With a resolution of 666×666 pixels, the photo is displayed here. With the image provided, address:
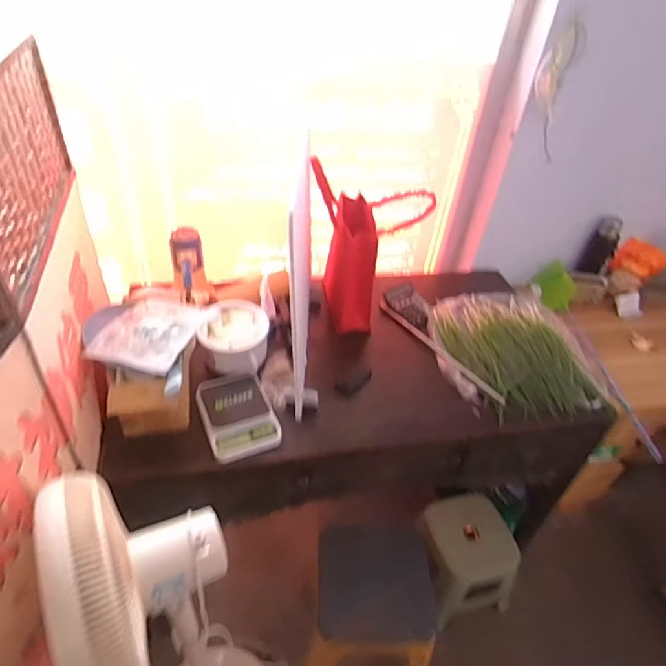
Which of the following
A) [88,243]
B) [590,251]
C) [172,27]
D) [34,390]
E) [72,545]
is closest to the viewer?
[72,545]

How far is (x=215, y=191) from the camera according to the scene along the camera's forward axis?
1.479 meters

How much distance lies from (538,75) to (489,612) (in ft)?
5.168

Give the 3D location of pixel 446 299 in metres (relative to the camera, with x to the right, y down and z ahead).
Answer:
(0.334, -0.098, 1.423)

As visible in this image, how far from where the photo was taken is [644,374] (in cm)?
149.5

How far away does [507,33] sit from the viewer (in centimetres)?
131.8

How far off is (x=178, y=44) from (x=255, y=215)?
50.0 cm

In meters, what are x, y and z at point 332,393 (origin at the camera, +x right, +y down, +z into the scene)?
(-0.001, 0.145, 1.164)

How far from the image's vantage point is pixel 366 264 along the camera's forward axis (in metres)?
1.182

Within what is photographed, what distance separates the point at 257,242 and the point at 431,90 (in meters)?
0.719

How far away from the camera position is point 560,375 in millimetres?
1212

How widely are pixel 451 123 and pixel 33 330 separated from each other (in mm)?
1240

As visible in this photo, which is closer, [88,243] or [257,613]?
[88,243]

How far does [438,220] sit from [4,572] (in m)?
1.395

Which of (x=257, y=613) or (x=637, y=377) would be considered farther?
(x=257, y=613)

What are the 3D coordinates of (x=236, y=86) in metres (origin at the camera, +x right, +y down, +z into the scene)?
(-0.283, -0.726, 1.425)

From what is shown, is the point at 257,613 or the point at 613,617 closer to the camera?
the point at 613,617

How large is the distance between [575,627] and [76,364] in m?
1.570

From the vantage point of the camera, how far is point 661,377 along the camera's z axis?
145.2 cm

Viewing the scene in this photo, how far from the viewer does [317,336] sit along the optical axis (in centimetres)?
140.4

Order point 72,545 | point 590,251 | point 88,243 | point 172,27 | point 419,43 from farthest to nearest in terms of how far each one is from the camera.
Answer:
point 590,251
point 419,43
point 172,27
point 88,243
point 72,545

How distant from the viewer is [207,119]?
137.1 centimetres

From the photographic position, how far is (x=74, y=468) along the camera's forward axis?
821 millimetres
